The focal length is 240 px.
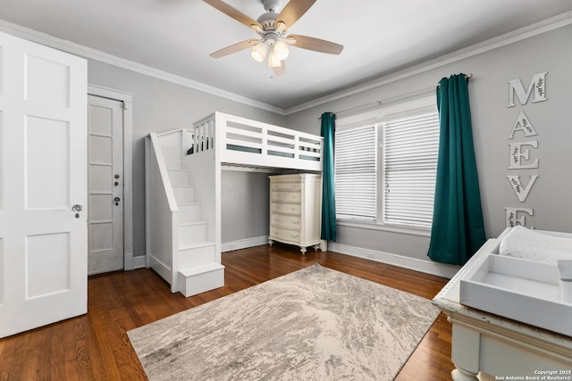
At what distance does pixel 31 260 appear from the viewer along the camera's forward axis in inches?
69.6

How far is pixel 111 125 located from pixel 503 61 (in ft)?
14.6

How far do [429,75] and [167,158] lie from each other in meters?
3.57

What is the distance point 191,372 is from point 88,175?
2584mm

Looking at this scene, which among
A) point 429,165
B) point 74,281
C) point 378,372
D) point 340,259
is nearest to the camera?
point 378,372

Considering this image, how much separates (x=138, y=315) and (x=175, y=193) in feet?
4.58

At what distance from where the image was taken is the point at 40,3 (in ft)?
6.79

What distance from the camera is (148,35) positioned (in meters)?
2.49

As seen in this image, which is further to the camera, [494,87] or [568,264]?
[494,87]

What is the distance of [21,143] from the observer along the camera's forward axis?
1.73 metres

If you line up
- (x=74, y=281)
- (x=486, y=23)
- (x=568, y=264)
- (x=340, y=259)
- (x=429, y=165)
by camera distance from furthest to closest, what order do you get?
1. (x=340, y=259)
2. (x=429, y=165)
3. (x=486, y=23)
4. (x=74, y=281)
5. (x=568, y=264)

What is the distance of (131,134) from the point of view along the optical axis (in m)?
3.10

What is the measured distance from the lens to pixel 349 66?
10.2 ft

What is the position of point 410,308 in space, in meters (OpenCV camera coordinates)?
(1.08, 1.02, 2.10)

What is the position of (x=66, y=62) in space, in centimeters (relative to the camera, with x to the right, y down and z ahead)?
(-172, -100, 190)

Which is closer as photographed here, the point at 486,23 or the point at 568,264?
the point at 568,264

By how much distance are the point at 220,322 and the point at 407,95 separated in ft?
11.0

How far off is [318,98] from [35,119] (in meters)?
3.58

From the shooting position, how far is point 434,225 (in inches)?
111

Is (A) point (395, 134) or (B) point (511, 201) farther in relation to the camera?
(A) point (395, 134)

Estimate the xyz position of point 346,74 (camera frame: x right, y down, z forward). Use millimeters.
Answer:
(832, -1603, 3330)

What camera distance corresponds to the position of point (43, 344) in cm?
160

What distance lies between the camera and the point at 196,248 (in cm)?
251
